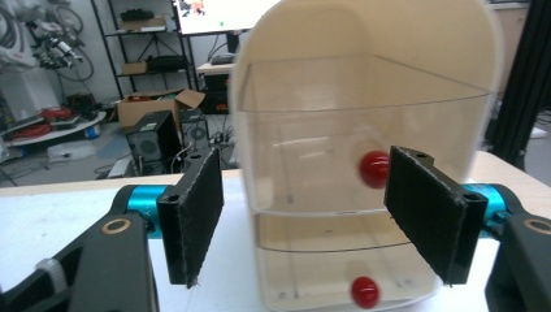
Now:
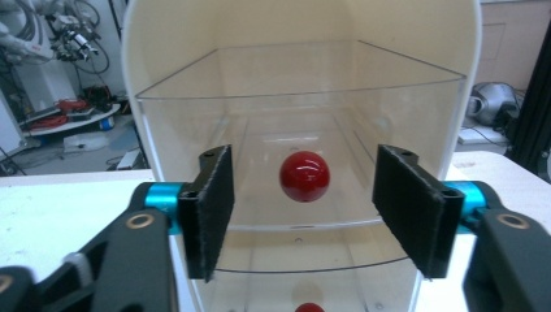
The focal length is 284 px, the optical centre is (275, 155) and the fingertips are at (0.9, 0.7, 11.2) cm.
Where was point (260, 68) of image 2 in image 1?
[287, 80]
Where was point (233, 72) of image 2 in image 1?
[263, 84]
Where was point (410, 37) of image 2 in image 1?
[433, 57]
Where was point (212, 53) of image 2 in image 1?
[250, 68]
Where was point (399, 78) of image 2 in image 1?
[423, 91]
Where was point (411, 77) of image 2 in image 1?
[435, 92]
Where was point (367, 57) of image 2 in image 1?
[386, 71]
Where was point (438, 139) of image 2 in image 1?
[460, 146]
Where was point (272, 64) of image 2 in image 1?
[298, 76]
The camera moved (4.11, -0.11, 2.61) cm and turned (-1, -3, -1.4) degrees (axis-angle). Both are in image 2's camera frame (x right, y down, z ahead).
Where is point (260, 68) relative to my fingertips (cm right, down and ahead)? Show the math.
In image 1: (287, 80)
Lens distortion: small
Without the rotation = (287, 80) rotated by (1, 3, 1.4) degrees = (304, 75)
Parallax in x = 304 − 260 = 44 px
Pixels from centre = 304 − 275 = 29 px
Depth = (focal length × move right − pixels from centre × move ahead) / parallax = (284 × 4.11 − 29 × 2.61) / 44 = (1167.24 − 75.69) / 44 = 1091.55 / 44 = 24.8 cm
Right of the camera = (x − centre x) × depth / focal length = (260 − 275) × 24.8 / 284 = -1.3 cm
Down from the camera = (y − centre y) × depth / focal length = (68 − 155) × 24.8 / 284 = -7.6 cm
From the fingertips = (right, down, depth) − fingertips = (-1.3, -7.6, 24.8) − (0.9, 0.7, 11.2) = (-2.2, -8.3, 13.6) cm
Between the fingers? no
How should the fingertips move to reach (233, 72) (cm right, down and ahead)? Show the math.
In image 1: (263, 84)
Lens distortion: small
Without the rotation = (263, 84) rotated by (1, 3, 1.4) degrees = (280, 79)
Parallax in x = 280 − 233 = 47 px
Pixels from centre = 280 − 275 = 5 px
Depth = (focal length × move right − pixels from centre × move ahead) / parallax = (284 × 4.11 − 5 × 2.61) / 47 = (1167.24 − 13.05) / 47 = 1154.19 / 47 = 24.6 cm
Right of the camera = (x − centre x) × depth / focal length = (233 − 275) × 24.6 / 284 = -3.6 cm
Down from the camera = (y − centre y) × depth / focal length = (72 − 155) × 24.6 / 284 = -7.2 cm
From the fingertips = (right, down, depth) − fingertips = (-3.6, -7.2, 24.6) − (0.9, 0.7, 11.2) = (-4.5, -7.9, 13.4) cm
Between the fingers? no
